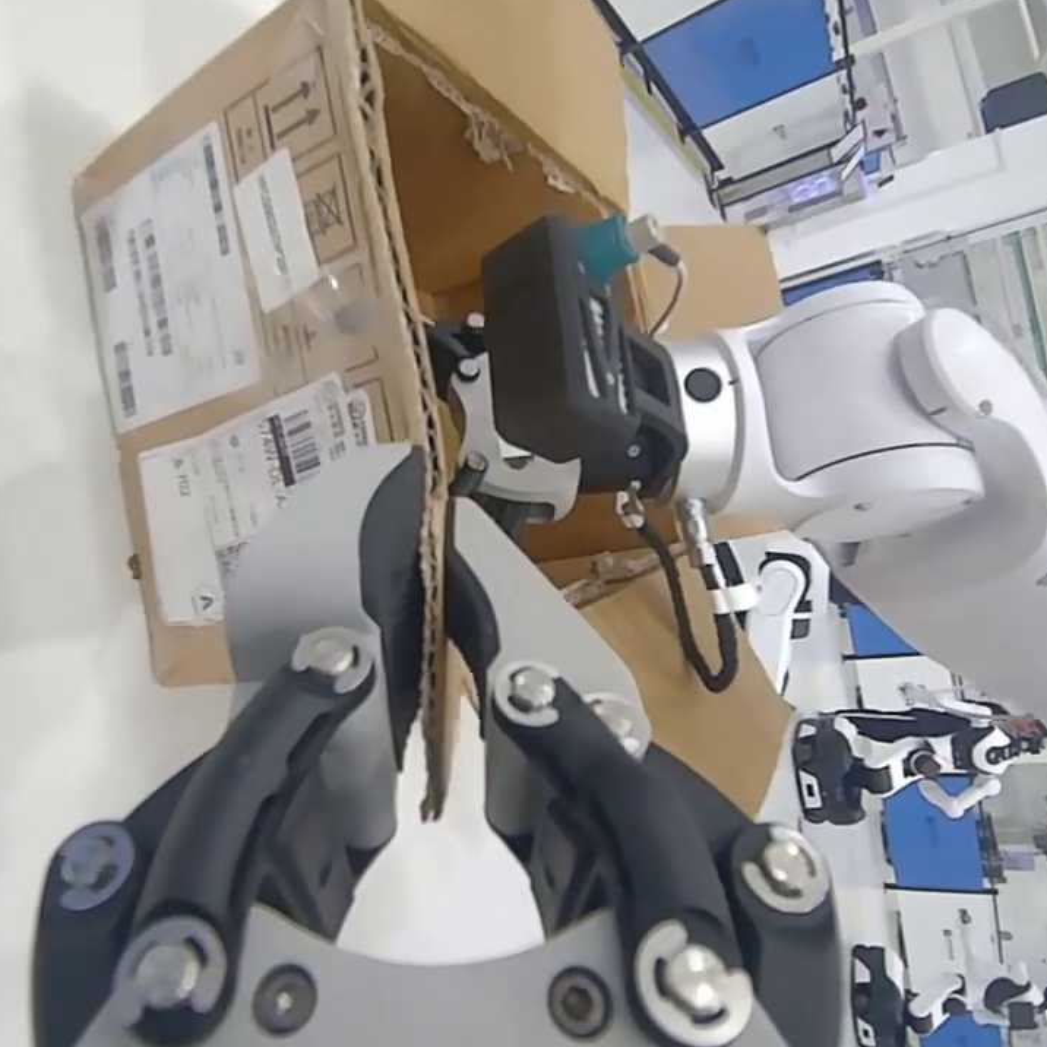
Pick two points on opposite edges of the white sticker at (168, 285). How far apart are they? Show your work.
Real span ≈ 9.2 cm
Edge pixels: (148, 169), (190, 405)
Span in the image = √((190 - 148)² + (405 - 169)²) = 240 px
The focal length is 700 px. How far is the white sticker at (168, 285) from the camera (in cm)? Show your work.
Distance from the camera = focal length · real span / span in the image = 700 · 9.2 / 240 = 26.8 cm
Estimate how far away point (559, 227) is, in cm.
20.0
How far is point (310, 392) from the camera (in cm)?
20.9
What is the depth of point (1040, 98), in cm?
536.6
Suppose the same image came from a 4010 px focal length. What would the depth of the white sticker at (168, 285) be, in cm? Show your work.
Distance from the camera = focal length · real span / span in the image = 4010 · 9.2 / 240 = 153.7 cm
